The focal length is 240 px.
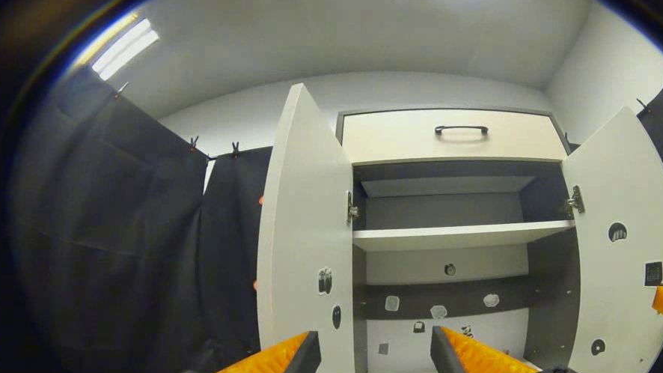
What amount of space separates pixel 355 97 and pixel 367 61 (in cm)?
46.0

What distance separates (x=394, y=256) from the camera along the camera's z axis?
628 mm

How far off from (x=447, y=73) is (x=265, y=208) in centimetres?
220.8

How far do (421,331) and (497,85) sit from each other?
7.050 feet

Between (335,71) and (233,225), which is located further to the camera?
(335,71)

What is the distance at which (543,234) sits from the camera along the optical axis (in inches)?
15.19

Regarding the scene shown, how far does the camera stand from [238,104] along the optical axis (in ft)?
6.774

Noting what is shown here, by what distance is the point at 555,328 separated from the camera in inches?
10.57

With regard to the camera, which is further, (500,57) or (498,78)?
(498,78)

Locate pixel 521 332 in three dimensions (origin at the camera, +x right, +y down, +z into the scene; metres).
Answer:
(0.545, 0.470, 0.405)

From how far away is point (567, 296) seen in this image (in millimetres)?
268

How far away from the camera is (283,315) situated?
0.175m

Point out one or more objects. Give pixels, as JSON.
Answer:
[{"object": "shoe cabinet", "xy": [455, 249]}]

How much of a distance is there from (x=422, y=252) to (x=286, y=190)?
527 mm

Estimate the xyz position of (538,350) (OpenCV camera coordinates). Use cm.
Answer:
(53.7, 48.0, 30.0)

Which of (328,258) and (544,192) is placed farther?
(544,192)

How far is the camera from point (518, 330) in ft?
1.352

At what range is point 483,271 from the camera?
529 mm
